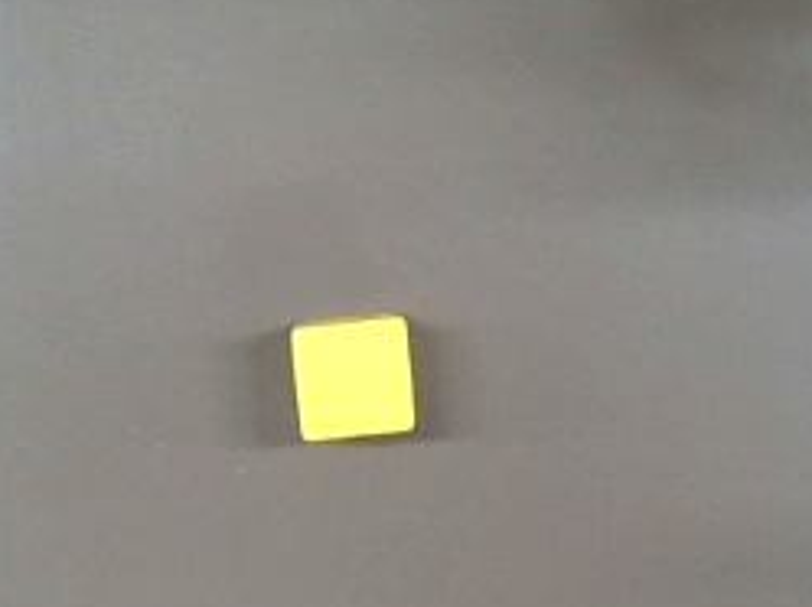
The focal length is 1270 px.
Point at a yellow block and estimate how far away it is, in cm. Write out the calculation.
Position in the image: (353, 383)
Opposite edges: (294, 383), (411, 372)
Size in pixels = √((411 − 294)² + (383 − 372)²) = 118 px
Actual size ≈ 5.0 cm
Depth = focal length × actual size / size in pixels = 1270 × 5.0 / 118 = 53.8 cm
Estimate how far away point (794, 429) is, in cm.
59.7
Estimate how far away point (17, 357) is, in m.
0.59
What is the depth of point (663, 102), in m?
0.57
